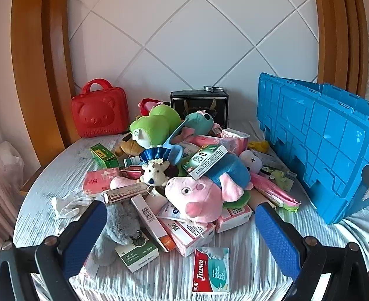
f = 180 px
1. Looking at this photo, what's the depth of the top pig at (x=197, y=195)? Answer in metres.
0.323m
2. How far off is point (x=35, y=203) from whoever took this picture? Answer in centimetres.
44.1cm
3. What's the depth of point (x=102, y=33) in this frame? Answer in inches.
29.3in
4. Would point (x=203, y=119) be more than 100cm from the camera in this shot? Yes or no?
No
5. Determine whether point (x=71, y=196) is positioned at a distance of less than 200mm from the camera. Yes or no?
No
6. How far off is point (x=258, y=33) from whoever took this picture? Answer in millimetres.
776mm
